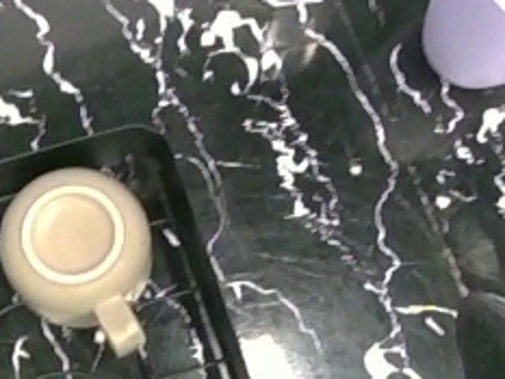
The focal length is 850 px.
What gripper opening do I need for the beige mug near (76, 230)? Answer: The width across the beige mug near (76, 230) works out to 63 mm.
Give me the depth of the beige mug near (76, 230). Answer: Along the camera's viewing axis, the beige mug near (76, 230) is 339 mm out.
